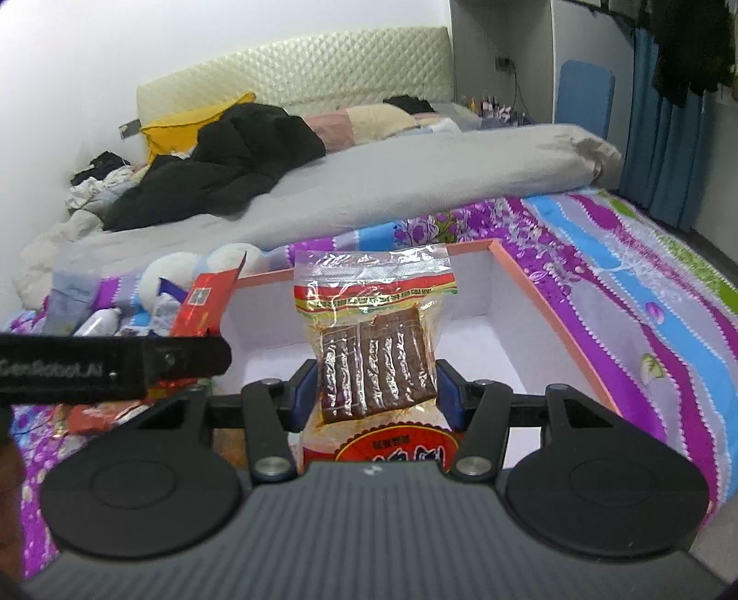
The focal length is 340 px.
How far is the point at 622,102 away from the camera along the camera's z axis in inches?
59.24

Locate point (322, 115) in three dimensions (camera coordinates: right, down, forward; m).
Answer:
(-0.184, -0.588, 1.071)

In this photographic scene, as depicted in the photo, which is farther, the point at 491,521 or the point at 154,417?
the point at 154,417

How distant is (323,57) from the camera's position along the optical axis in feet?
5.01

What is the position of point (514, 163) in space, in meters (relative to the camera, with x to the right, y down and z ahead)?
(0.325, -0.286, 0.716)

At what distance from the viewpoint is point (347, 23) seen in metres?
1.49

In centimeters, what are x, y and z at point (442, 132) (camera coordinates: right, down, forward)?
(19.8, -45.3, 93.0)

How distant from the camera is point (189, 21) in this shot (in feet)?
4.18

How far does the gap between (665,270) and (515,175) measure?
1.283 ft

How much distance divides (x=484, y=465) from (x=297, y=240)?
1.871 feet

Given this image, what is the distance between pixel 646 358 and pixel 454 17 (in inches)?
80.51

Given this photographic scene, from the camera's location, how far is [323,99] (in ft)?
5.40

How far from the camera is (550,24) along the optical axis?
1212 millimetres

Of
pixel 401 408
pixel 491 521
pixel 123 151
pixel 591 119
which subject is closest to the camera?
pixel 491 521

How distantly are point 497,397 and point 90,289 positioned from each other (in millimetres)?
695

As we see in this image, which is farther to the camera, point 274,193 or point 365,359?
point 274,193

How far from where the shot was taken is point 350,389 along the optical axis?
5.26 inches

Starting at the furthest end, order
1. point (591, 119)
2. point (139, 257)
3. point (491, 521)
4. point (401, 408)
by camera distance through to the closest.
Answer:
point (591, 119) > point (139, 257) > point (401, 408) > point (491, 521)

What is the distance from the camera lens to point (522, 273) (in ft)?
1.07

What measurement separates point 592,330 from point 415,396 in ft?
1.20

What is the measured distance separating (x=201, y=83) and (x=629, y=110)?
2.61 m

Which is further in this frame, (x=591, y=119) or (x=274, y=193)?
(x=591, y=119)

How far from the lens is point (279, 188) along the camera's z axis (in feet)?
2.62
